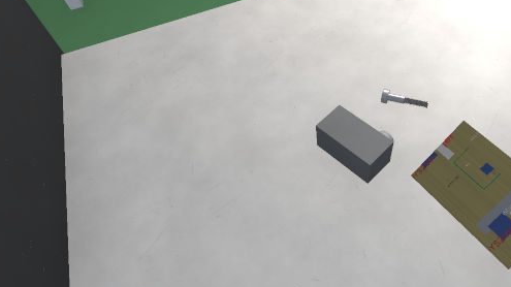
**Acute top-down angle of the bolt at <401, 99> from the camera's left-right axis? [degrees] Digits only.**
23

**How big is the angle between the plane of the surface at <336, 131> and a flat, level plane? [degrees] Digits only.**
1

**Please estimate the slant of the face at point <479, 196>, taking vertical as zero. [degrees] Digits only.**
55

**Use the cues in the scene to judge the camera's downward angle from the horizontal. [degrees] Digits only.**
55

